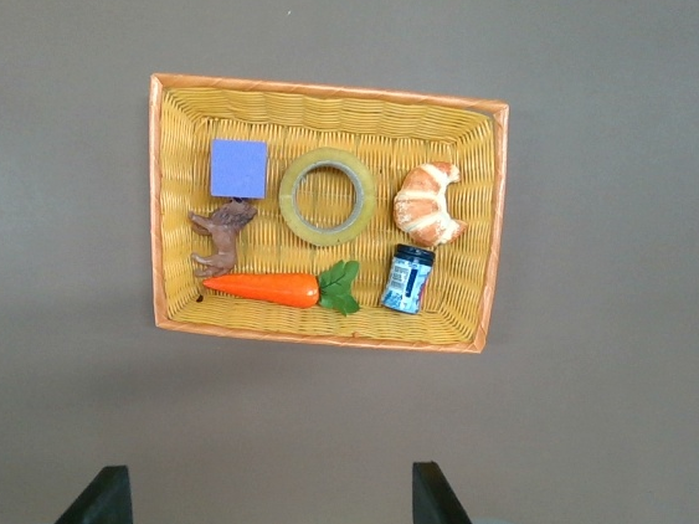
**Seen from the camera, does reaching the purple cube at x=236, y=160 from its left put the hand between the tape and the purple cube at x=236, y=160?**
No.

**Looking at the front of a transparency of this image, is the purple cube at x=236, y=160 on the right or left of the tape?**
Left.

